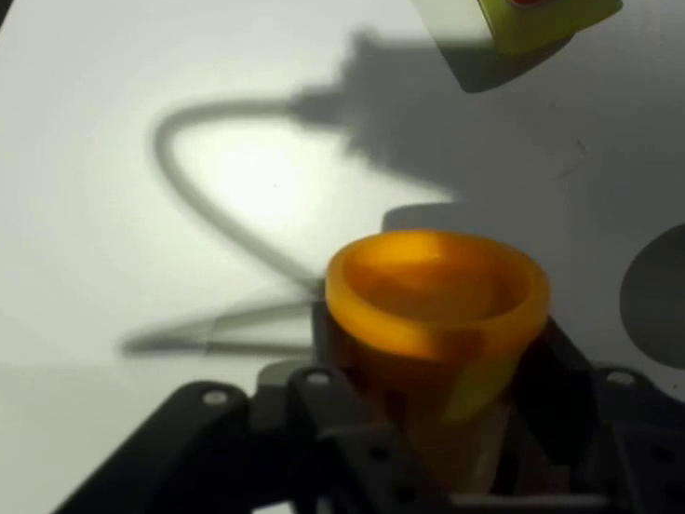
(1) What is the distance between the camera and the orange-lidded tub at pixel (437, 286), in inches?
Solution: 7.0 inches
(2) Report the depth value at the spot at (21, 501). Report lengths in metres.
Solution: 0.272 metres
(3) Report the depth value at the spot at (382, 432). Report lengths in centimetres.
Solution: 10.2 centimetres
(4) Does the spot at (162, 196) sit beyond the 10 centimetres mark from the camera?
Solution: yes
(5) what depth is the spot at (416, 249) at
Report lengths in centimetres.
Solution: 18.4 centimetres
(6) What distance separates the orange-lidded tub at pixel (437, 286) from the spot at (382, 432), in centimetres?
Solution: 8.1 centimetres
